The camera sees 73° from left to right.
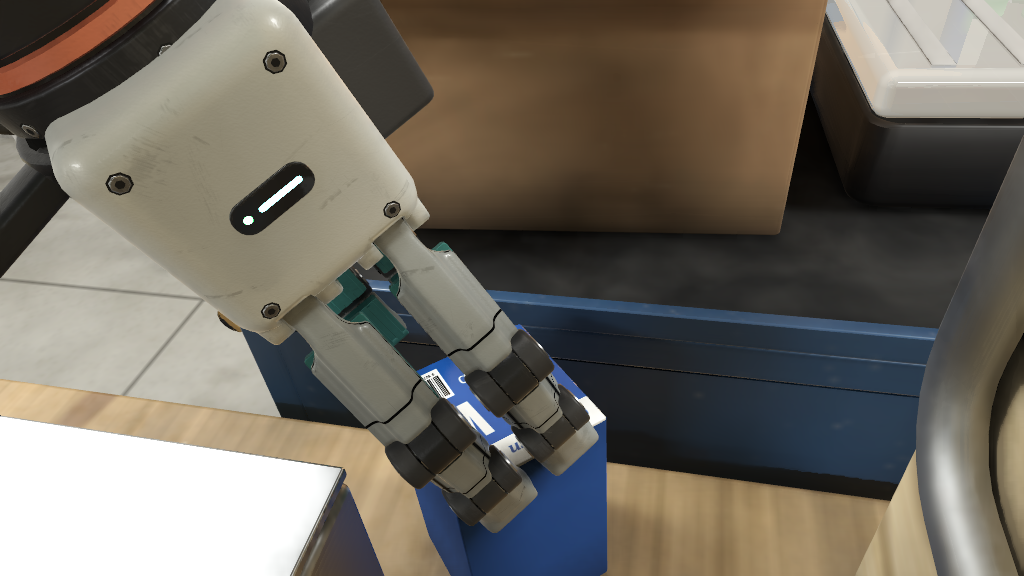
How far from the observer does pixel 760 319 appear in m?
0.317

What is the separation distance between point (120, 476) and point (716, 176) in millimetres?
295

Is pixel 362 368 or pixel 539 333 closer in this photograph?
pixel 362 368

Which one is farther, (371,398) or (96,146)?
(371,398)

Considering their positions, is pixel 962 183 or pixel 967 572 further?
pixel 962 183

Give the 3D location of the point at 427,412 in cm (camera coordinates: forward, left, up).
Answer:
(18.0, 2.2, -3.2)

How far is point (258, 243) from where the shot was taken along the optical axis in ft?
0.471

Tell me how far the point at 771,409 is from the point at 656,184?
0.130 meters

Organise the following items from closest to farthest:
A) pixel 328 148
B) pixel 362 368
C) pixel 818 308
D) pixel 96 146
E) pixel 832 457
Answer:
pixel 96 146 → pixel 328 148 → pixel 362 368 → pixel 818 308 → pixel 832 457

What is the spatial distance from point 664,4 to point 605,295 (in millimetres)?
139

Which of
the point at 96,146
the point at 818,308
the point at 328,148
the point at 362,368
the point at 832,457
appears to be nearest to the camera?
the point at 96,146

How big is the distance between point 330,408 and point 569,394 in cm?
26.5

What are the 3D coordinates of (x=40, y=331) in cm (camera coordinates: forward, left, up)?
(187.5, 127.8, -11.8)

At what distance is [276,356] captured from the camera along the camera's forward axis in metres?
0.412

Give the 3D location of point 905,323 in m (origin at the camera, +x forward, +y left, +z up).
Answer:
(0.321, -0.183, -0.016)

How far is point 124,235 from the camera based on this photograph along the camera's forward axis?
0.131 metres

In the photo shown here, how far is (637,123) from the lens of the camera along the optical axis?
0.348m

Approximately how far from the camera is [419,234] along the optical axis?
408 mm

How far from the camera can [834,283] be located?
34.6cm

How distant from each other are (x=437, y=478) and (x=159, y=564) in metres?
0.077

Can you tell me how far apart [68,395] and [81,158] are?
0.395 meters

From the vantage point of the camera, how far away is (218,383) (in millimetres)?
1671

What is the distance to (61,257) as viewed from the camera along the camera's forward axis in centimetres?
214.1
